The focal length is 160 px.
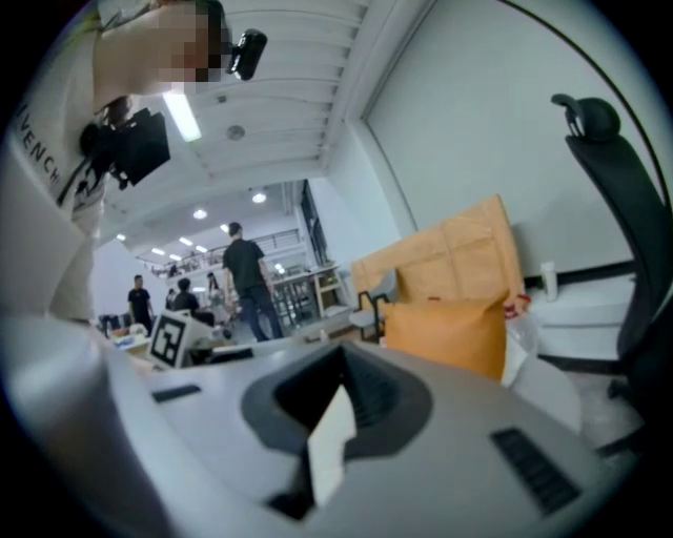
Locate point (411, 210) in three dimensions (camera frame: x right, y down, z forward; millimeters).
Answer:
(682, -520, 1400)

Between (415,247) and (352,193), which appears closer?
(415,247)

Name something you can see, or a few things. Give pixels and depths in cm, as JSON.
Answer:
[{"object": "cushion", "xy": [452, 331], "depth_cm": 29.7}]

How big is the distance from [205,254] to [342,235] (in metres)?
5.582

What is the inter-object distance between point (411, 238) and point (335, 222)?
70.17 inches

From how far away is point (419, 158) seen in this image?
1.119 metres

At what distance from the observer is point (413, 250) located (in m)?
1.195

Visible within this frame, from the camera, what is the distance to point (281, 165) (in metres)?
2.257

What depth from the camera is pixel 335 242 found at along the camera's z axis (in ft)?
9.935

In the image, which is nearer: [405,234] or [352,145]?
[405,234]

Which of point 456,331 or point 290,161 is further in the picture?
point 290,161

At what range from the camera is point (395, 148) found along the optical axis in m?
1.307

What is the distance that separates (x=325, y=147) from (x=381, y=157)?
1089 mm

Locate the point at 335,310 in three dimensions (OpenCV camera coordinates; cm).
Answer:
(-8.1, 79.8, 268.0)

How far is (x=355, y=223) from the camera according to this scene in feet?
6.793

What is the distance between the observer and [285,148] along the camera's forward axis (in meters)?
1.997

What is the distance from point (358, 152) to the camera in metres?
1.558

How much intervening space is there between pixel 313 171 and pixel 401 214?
1.850 m
